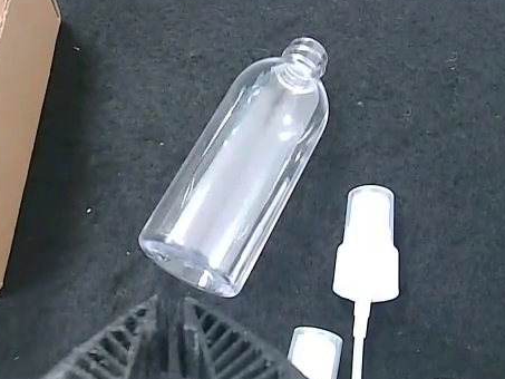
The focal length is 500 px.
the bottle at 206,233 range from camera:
17.8 centimetres
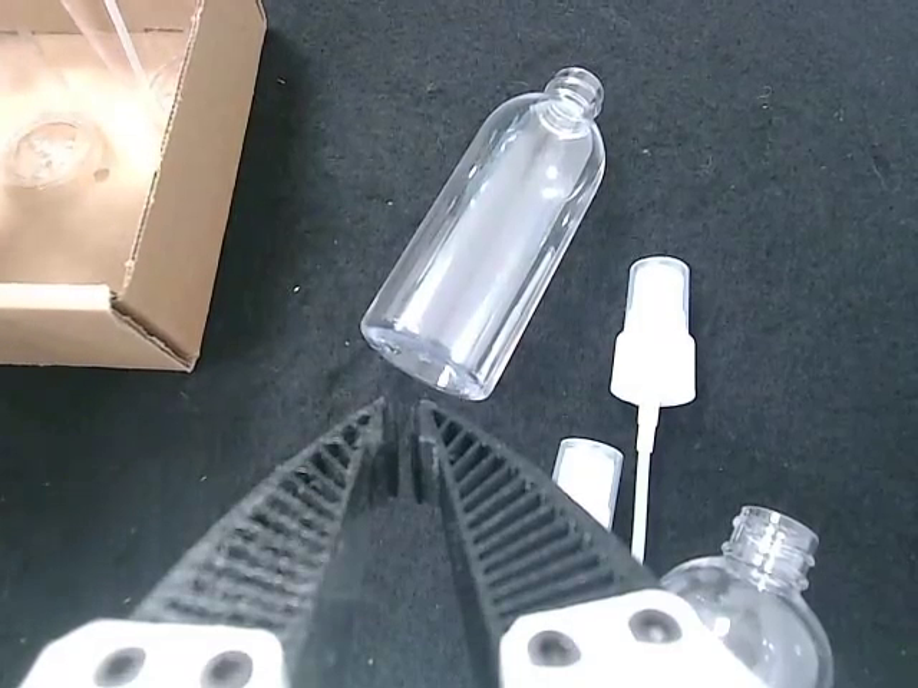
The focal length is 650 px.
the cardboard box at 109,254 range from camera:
23.0 centimetres
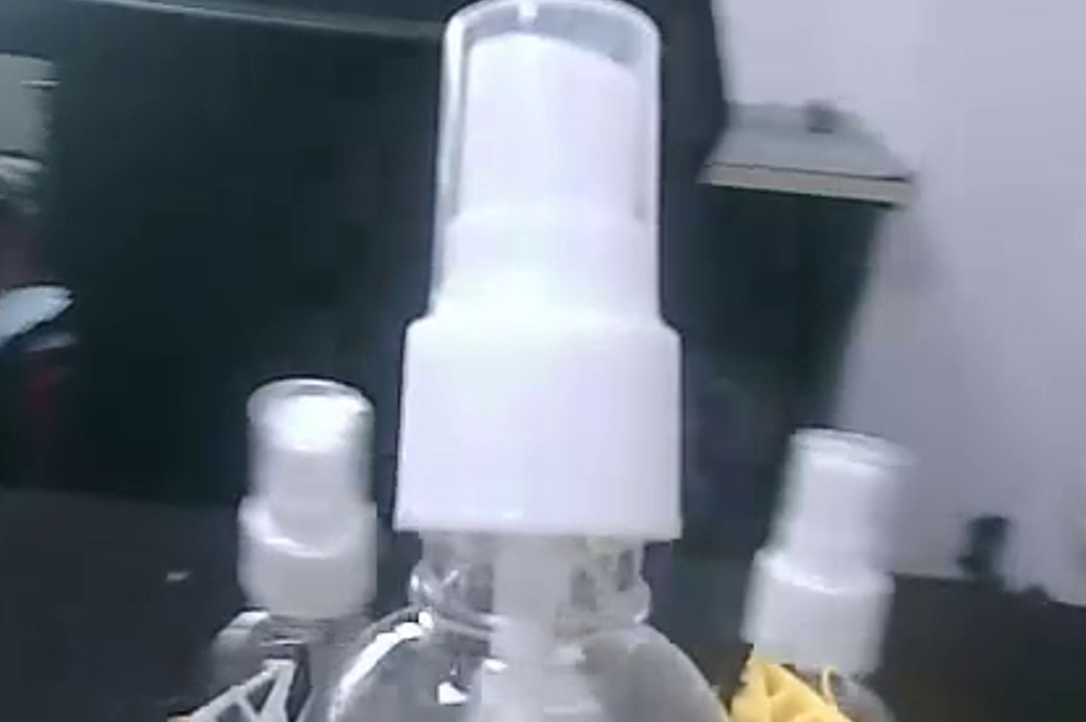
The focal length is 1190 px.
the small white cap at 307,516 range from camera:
22.7 centimetres
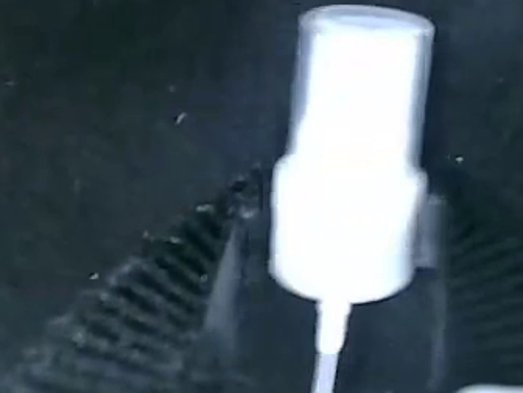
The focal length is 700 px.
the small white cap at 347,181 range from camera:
11.0 centimetres
